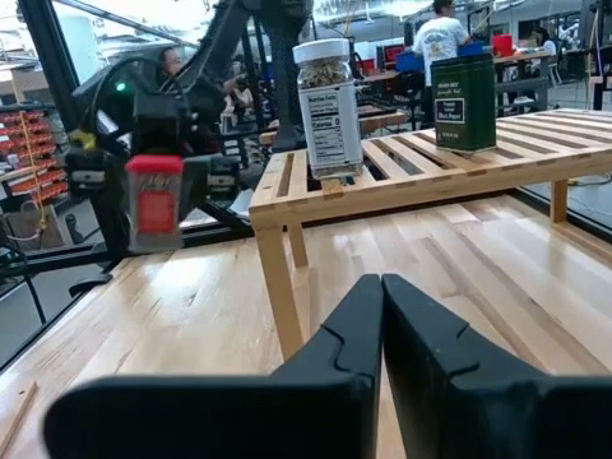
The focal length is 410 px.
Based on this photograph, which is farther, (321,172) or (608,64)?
(608,64)

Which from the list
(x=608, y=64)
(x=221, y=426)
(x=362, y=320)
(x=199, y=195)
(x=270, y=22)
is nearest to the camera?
(x=221, y=426)

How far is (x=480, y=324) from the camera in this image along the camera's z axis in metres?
0.392

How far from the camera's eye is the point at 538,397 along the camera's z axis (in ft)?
0.114

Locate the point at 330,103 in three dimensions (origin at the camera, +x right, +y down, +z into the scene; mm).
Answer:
(21, -105, 347)

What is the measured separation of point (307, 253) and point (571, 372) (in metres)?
0.408

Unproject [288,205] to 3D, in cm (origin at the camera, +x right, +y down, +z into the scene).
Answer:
(-1.3, -1.9, 33.0)

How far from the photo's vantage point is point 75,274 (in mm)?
783

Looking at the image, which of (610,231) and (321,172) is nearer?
(321,172)

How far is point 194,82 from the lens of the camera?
0.550 m

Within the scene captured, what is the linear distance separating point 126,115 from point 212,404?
529 millimetres

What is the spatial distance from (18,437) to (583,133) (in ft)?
1.882

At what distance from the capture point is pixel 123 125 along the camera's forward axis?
49.8cm

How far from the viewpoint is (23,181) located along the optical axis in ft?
11.466

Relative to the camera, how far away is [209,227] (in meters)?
0.811

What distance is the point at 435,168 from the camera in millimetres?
341

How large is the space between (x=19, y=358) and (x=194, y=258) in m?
0.275

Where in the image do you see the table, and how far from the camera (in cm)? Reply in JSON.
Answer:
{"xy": [209, 306], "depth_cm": 53.9}
